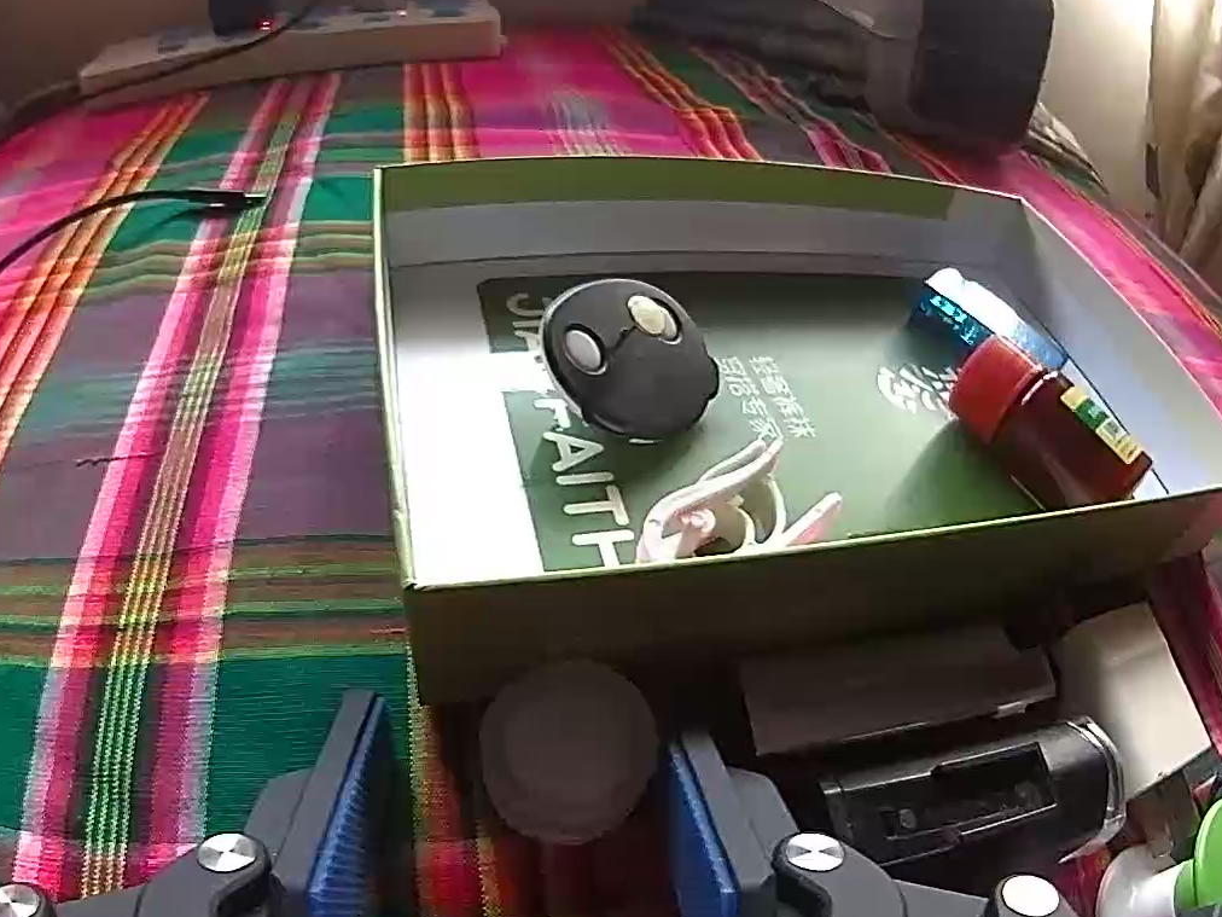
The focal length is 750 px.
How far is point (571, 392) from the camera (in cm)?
15.6
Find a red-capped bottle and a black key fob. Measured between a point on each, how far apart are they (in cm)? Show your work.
Red-capped bottle: pixel (1047, 430), depth ~ 14.9 cm
Black key fob: pixel (624, 348), depth ~ 16.2 cm
Offset in the image plane ~ 10.8 cm
Depth offset = 16.2 - 14.9 = 1.3 cm
Distance = sqrt(offset in the image plane**2 + depth offset**2) = sqrt(10.8**2 + 1.3**2) = 10.9 cm
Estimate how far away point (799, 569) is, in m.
0.111
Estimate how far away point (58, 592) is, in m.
0.141
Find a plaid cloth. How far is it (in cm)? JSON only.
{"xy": [34, 621], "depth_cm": 13.6}
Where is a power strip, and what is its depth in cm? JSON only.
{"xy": [443, 27], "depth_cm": 36.0}
